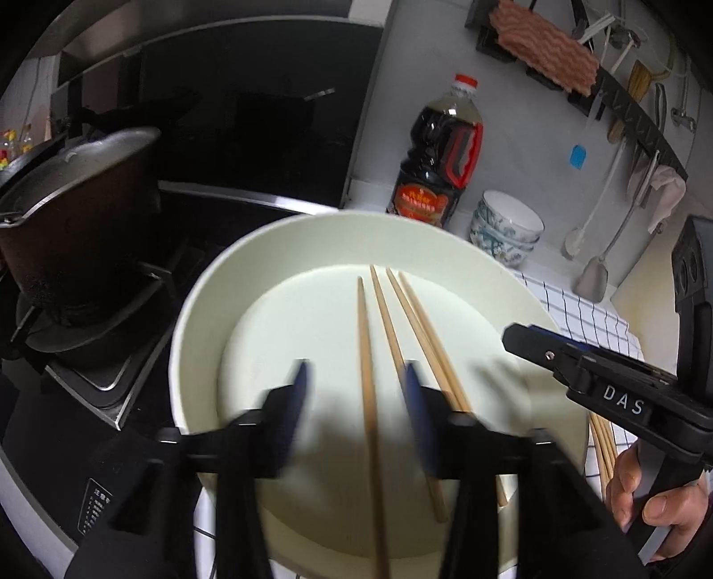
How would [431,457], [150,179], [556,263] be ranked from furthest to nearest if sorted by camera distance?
[556,263], [150,179], [431,457]

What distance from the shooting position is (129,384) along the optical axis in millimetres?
151

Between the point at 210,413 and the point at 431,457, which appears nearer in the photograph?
the point at 431,457

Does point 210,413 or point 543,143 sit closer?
point 210,413

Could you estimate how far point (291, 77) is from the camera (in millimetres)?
267

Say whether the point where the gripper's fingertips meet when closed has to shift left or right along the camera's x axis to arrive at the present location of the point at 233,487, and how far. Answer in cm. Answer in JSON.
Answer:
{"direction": "left", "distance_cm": 3.0}

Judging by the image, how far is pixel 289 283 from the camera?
240 mm

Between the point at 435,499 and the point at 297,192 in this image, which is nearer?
the point at 435,499

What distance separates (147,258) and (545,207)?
23.56 inches

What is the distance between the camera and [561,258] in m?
0.46

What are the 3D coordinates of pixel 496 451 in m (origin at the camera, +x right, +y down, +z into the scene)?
(0.039, 0.043, 0.060)

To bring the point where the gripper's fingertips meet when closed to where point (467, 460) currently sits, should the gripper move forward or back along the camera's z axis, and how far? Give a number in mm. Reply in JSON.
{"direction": "back", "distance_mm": 71}

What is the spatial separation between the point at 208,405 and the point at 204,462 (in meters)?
0.08

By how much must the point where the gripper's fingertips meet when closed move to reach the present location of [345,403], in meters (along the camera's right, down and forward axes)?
(-0.008, 0.036, 0.044)

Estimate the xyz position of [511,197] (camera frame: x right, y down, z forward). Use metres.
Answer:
(0.267, -0.174, 0.395)

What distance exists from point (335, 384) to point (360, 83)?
344mm

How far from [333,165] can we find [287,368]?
0.29 meters

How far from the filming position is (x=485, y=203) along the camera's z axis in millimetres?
357

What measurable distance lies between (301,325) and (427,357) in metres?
0.10

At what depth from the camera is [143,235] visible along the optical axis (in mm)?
169

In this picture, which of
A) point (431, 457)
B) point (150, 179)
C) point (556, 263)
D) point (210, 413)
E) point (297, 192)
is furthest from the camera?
point (556, 263)

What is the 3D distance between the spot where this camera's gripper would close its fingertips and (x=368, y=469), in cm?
7.1

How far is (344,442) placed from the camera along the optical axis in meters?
0.15

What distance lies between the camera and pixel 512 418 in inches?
7.42

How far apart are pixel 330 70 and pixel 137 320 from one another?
1.159 feet

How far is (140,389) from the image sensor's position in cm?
15.6

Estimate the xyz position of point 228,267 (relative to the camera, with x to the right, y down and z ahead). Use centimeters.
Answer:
(-8.7, -2.1, 17.0)
